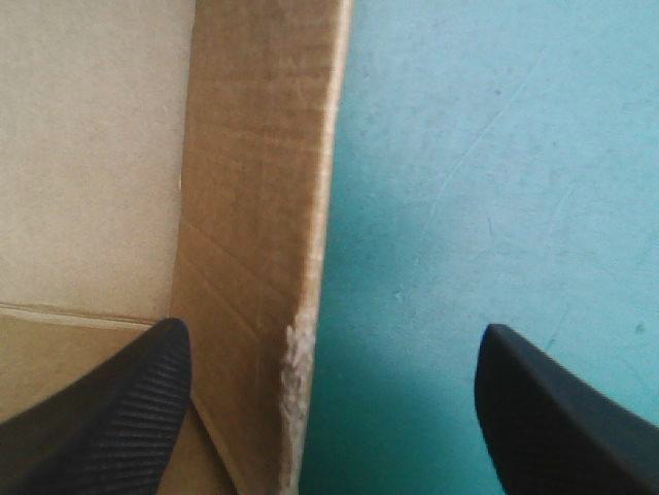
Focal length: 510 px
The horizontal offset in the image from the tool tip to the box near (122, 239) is 82 mm to the left.
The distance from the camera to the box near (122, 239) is 198 mm.
